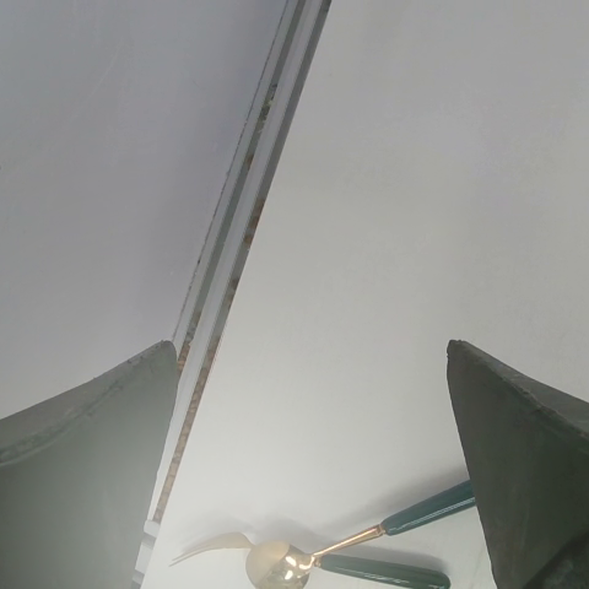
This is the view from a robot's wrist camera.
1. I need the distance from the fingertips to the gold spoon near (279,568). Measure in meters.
roughly 0.245 m
